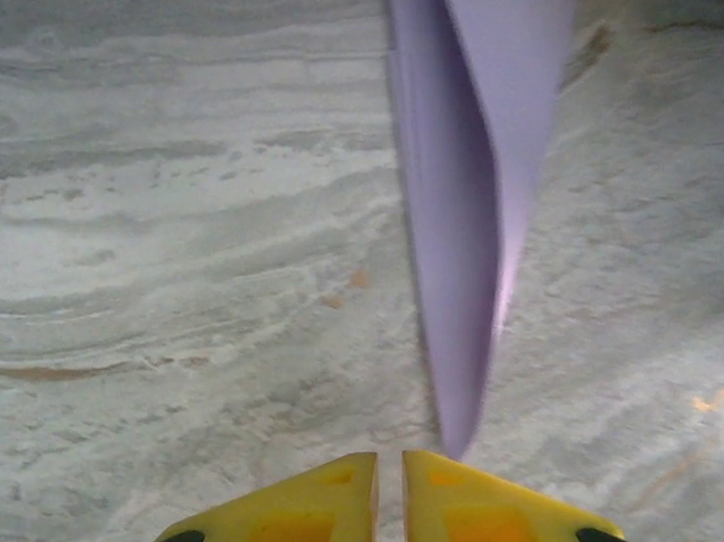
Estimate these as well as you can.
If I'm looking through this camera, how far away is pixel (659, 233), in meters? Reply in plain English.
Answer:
The depth of pixel (659, 233) is 0.142 m.
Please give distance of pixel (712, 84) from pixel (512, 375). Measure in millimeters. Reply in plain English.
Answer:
Measured point to point, pixel (712, 84) and pixel (512, 375) are 100 mm apart.
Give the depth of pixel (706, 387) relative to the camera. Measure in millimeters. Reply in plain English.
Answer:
The distance from the camera to pixel (706, 387) is 158 mm.
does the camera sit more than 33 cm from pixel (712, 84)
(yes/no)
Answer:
No.
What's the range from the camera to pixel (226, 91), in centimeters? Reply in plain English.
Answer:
Pixel (226, 91) has a depth from the camera of 10.1 cm.
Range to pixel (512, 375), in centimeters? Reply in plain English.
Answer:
In this image, the depth of pixel (512, 375) is roughly 13.3 cm.
